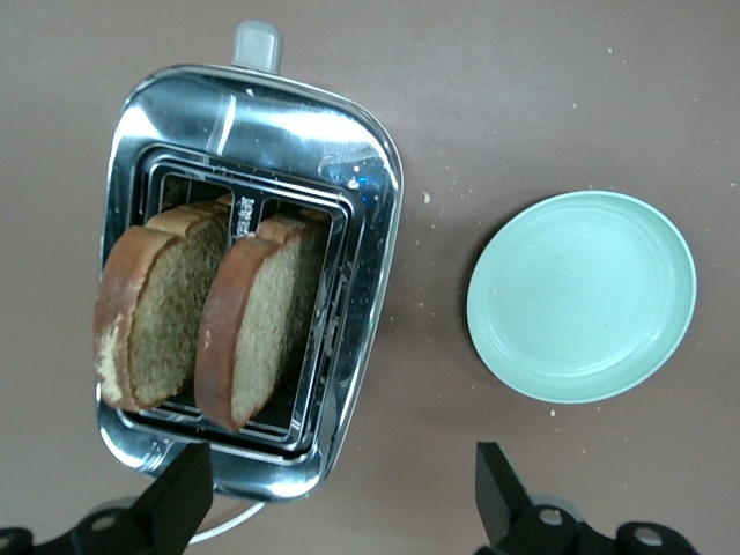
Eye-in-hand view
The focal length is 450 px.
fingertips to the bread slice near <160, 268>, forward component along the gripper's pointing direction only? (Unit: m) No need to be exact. 0.05m
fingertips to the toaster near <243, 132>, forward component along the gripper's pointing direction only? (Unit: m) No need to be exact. 0.06m
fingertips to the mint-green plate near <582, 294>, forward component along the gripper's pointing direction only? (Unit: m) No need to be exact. 0.25m
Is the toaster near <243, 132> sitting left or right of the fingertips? left
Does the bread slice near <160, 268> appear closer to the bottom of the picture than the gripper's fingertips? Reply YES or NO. NO
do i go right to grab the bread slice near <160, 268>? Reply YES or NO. NO
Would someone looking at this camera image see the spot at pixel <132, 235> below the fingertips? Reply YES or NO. NO
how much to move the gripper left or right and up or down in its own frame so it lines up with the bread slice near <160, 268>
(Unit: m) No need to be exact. left 0.09m, up 0.06m
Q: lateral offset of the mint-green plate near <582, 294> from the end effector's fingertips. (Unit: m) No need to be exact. right 0.20m
